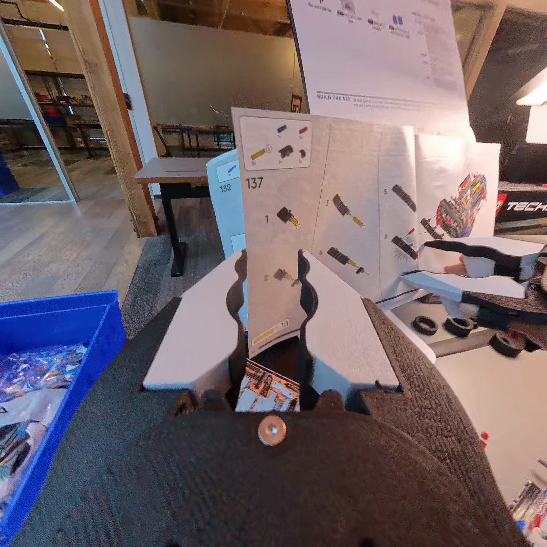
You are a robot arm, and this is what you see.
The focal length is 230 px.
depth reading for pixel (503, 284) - 21.2 centimeters
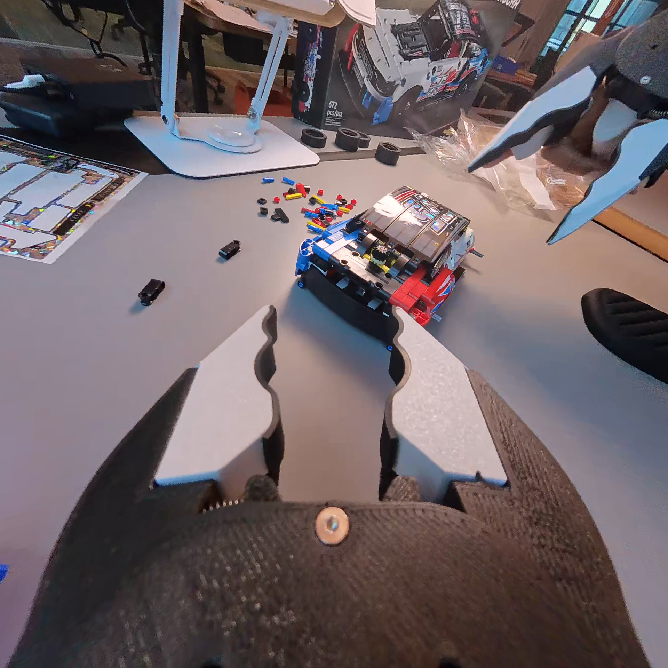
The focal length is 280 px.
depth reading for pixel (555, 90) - 23.4 centimeters
